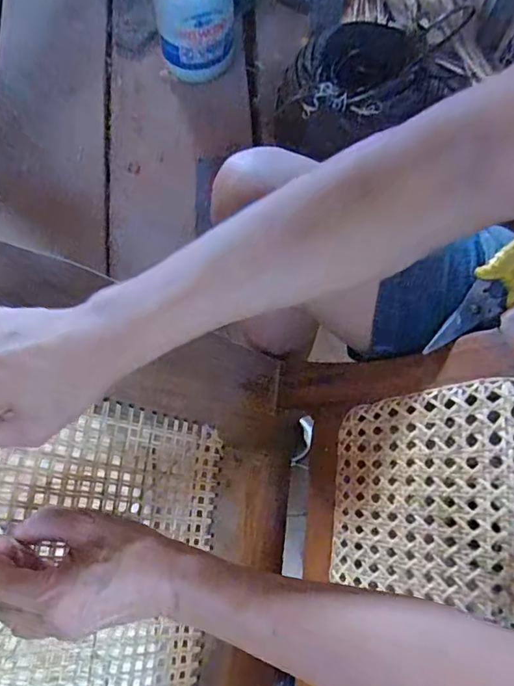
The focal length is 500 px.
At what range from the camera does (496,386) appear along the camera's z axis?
41.3 centimetres

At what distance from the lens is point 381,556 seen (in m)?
0.43

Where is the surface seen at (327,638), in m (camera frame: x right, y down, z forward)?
(0.040, 0.173, 0.282)

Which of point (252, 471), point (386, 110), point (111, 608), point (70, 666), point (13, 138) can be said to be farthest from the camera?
point (13, 138)

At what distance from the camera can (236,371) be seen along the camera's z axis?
0.54 metres

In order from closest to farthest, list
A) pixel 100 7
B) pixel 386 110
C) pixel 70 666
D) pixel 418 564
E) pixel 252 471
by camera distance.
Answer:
pixel 70 666 < pixel 418 564 < pixel 252 471 < pixel 386 110 < pixel 100 7

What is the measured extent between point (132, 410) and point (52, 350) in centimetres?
16.0

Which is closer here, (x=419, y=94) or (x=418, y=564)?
(x=418, y=564)

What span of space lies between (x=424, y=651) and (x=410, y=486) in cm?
17.4

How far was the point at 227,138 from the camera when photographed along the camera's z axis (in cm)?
113.3

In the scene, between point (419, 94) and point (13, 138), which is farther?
point (13, 138)

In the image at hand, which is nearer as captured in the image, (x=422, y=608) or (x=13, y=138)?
(x=422, y=608)

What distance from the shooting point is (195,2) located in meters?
0.95

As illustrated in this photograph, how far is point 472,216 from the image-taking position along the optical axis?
299 millimetres

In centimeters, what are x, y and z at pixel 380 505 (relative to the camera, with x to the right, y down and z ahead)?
(10.7, 14.6, 44.2)

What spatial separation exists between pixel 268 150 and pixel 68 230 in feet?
2.39

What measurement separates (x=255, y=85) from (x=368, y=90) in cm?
32.8

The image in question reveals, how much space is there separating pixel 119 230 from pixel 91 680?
0.92 metres

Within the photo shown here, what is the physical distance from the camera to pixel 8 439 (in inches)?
10.83

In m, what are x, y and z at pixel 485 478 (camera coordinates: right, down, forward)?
(0.173, 0.107, 0.395)

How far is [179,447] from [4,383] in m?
0.22

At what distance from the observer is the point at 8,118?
1.07m

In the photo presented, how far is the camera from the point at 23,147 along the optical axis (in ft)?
3.38
